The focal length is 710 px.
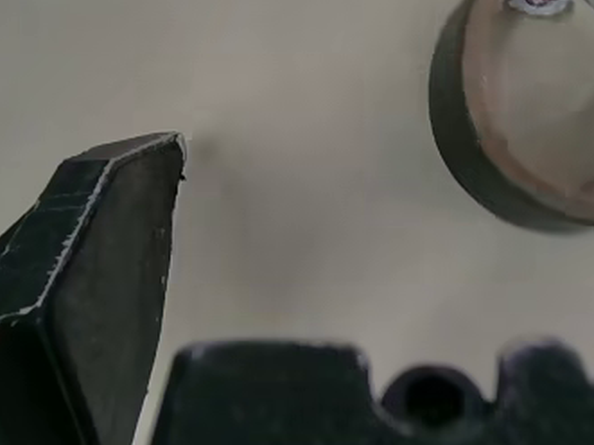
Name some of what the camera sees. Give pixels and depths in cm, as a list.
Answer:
- roll (578, 76): 13.1 cm

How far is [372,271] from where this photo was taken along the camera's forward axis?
120mm

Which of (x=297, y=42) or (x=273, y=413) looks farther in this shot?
(x=297, y=42)

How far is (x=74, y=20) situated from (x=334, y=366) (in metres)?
0.085

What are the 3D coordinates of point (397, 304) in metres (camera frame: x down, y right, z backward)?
(0.014, 0.017, -0.120)

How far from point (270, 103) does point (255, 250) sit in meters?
0.026

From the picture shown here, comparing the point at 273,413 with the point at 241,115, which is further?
the point at 241,115

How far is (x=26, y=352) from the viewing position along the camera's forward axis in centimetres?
6.3

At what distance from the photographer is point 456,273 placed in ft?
0.400

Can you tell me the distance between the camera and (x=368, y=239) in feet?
0.396

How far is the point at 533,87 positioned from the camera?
0.129 metres

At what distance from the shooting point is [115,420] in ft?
0.247

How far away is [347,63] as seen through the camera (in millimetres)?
125

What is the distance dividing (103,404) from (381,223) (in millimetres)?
62

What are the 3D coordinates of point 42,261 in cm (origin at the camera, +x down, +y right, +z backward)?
(0.3, -2.3, -6.7)

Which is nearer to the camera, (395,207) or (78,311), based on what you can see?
(78,311)

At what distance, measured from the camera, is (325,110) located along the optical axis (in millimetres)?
123

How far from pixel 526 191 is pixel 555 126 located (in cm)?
2.5
